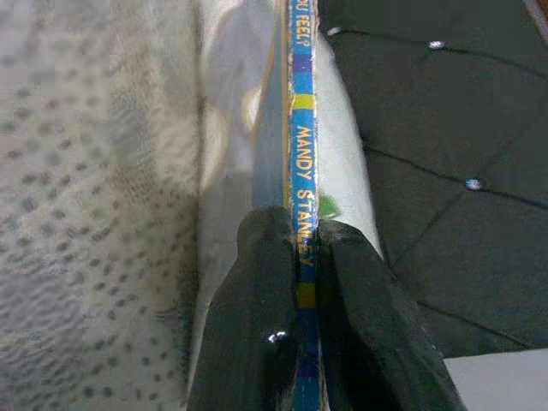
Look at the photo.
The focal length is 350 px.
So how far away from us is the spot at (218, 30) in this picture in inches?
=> ~18.2 in
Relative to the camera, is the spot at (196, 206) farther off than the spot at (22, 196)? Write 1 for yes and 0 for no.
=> 1
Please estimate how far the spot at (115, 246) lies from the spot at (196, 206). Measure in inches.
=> ~5.2 in
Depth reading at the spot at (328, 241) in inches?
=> ~3.1 in
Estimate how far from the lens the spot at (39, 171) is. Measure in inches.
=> ~7.3 in
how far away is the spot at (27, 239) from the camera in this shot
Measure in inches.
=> ~6.7 in
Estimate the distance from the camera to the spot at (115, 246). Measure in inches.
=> ~8.9 in
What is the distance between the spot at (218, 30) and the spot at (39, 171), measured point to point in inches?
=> ~13.9 in
